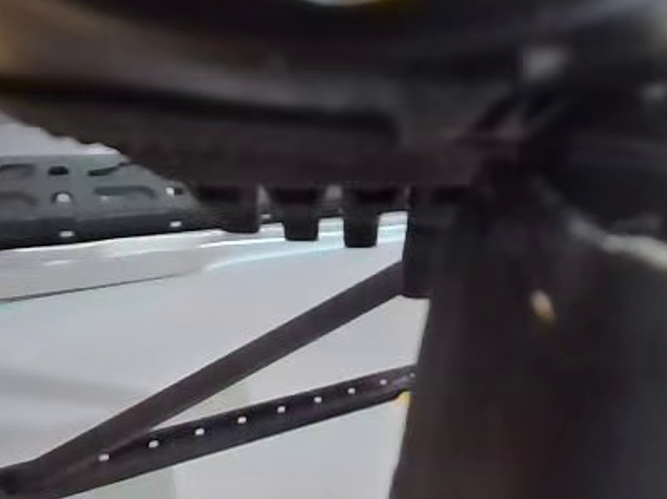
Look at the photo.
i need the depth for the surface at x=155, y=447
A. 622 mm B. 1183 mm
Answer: A. 622 mm
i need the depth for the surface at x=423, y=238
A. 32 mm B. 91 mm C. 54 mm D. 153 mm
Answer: B. 91 mm
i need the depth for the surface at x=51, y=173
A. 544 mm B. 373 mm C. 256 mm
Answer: C. 256 mm
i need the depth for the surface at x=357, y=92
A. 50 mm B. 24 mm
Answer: A. 50 mm
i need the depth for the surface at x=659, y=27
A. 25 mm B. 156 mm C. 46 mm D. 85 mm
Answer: C. 46 mm
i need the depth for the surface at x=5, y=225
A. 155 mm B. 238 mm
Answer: B. 238 mm
